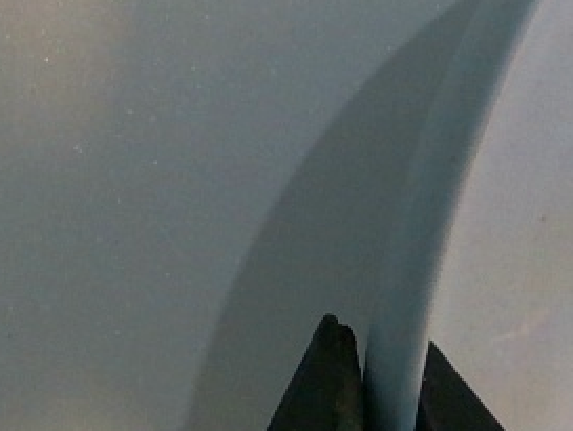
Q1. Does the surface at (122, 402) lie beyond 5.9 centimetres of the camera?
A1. yes

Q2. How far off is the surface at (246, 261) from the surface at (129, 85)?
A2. approximately 3.1 centimetres

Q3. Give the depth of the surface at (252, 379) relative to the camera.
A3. approximately 12.6 centimetres

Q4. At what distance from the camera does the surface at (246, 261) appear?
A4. approximately 12.4 centimetres

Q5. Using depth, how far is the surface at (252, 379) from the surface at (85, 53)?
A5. approximately 5.3 centimetres

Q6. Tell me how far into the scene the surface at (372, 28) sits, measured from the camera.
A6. approximately 12.9 centimetres

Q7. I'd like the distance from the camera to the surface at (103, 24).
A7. approximately 11.1 centimetres

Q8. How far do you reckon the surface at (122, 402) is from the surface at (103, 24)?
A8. approximately 5.2 centimetres

